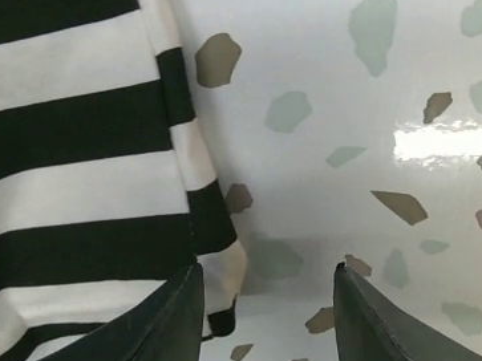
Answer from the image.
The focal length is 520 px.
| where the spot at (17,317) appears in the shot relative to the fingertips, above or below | below |
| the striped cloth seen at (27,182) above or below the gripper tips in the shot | above |
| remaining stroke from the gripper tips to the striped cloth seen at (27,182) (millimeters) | 34 |
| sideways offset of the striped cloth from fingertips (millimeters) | 78 to the left |
